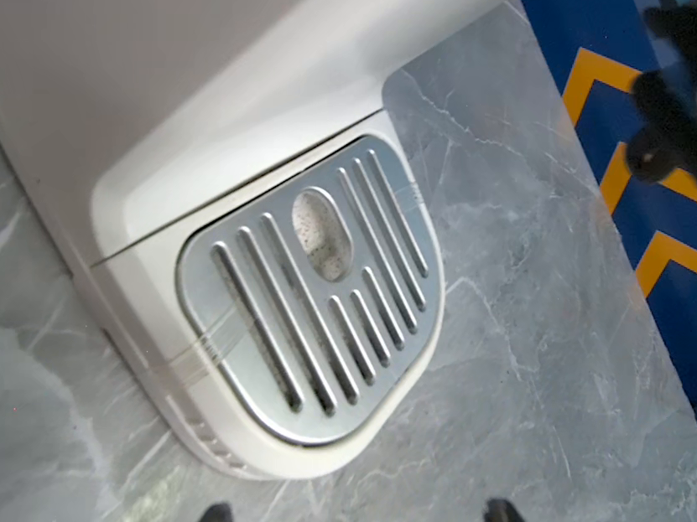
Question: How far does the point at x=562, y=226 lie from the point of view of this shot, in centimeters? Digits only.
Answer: 35

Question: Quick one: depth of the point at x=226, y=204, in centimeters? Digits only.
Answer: 15

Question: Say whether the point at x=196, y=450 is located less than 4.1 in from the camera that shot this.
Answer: no

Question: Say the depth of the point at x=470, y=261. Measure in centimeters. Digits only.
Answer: 27

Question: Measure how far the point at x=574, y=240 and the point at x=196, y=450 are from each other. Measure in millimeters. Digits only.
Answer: 284

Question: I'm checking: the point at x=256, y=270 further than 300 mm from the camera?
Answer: no

